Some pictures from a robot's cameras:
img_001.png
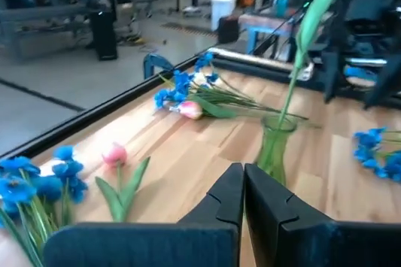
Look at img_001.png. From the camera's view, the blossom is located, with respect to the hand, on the left.
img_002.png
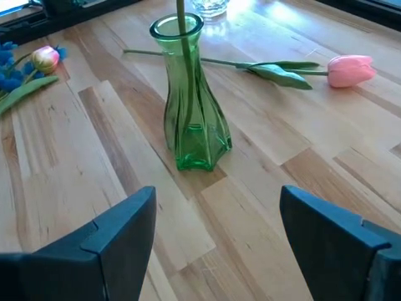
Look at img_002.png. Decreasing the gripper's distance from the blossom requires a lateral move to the right.
